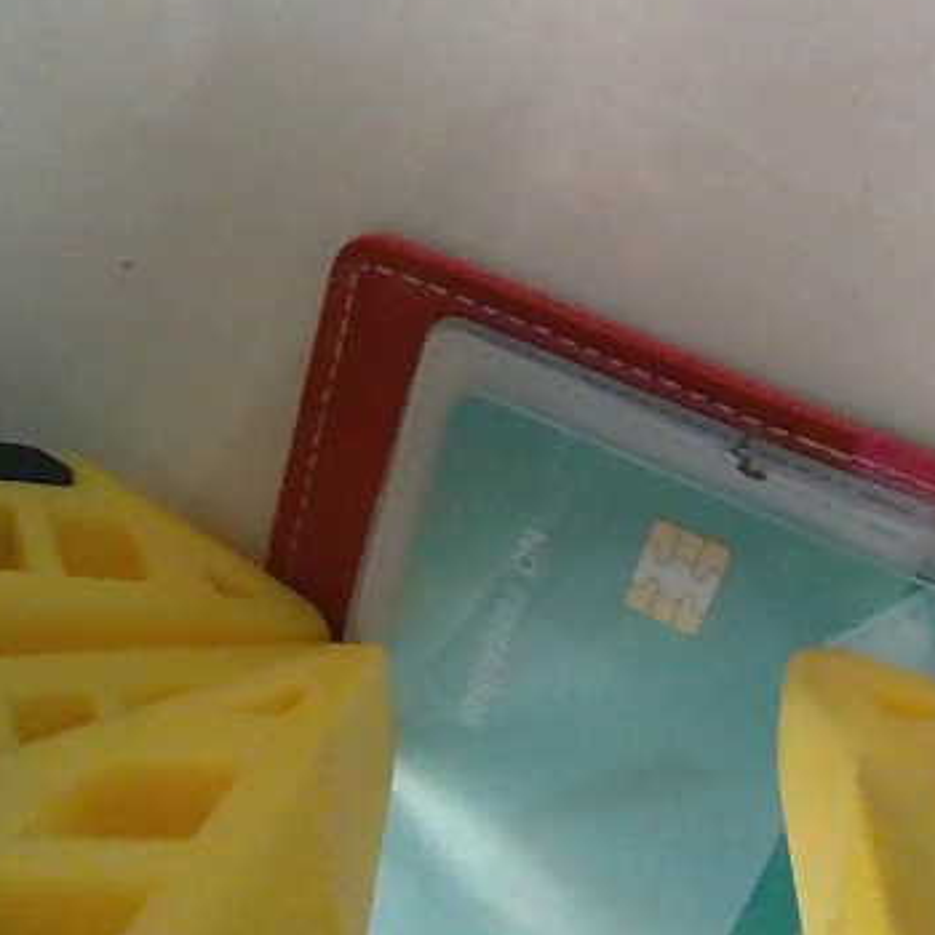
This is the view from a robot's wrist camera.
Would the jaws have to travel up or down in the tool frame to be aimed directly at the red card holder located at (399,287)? For pointing at the red card holder located at (399,287), the required vertical shift in gripper coordinates is up.
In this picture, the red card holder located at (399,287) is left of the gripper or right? It's left for the red card holder located at (399,287).
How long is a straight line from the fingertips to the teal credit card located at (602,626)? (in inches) It measures 0.7 in.
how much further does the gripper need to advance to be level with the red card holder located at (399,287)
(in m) About 0.037 m, forward only.
